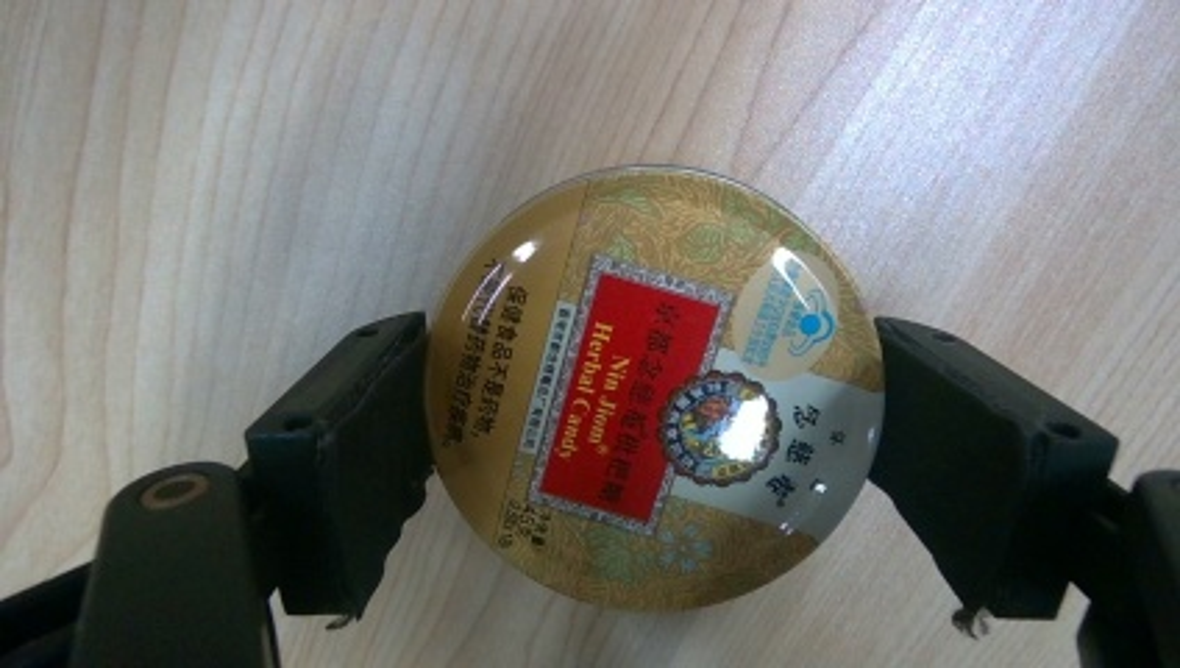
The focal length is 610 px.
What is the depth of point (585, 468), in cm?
8.8
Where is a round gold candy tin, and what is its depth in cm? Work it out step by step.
Location: (658, 399)
Endpoints: (427, 388), (880, 388)
Size in pixels = 880 - 427 = 453 px
Real size ≈ 6.5 cm
Depth = focal length × real size / size in pixels = 610 × 6.5 / 453 = 8.8 cm
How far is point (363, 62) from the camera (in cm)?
11.2
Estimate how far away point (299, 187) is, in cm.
11.8
